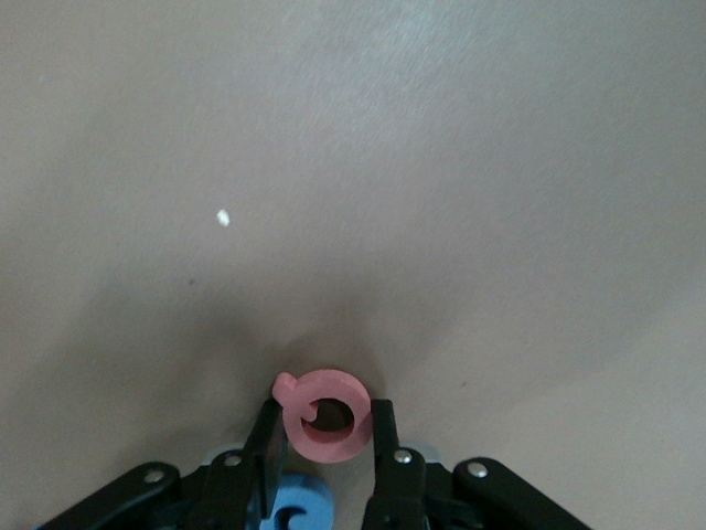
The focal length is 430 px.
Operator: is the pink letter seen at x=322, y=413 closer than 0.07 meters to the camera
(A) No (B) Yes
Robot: (A) No
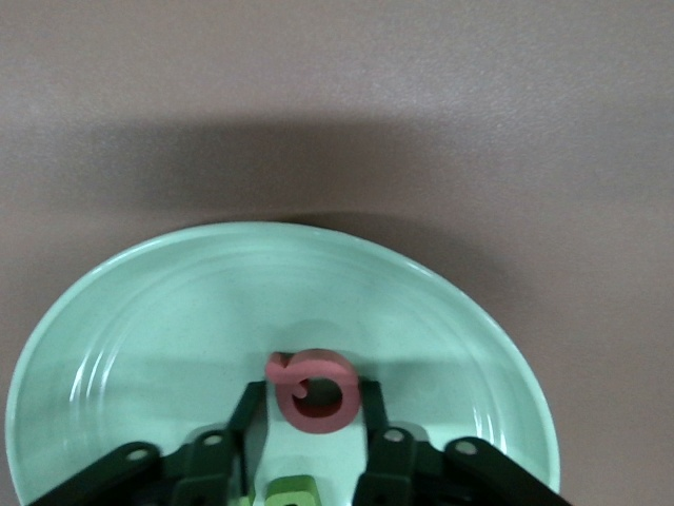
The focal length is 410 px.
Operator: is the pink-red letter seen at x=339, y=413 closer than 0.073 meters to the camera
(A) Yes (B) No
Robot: (B) No
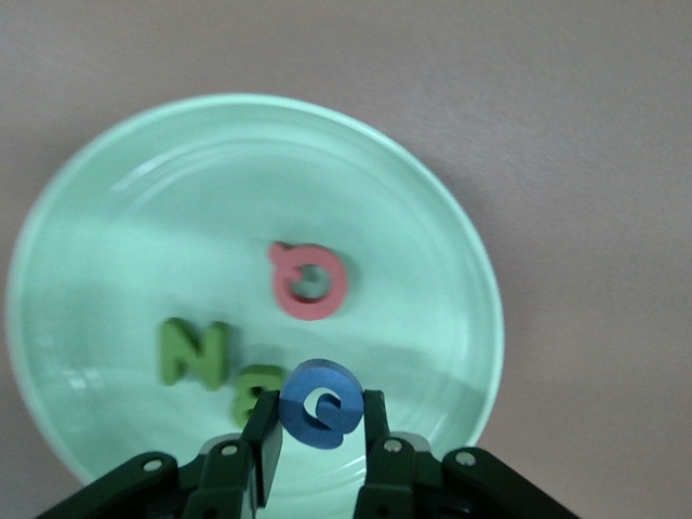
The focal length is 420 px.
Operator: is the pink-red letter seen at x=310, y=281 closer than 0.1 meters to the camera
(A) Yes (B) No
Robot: (B) No
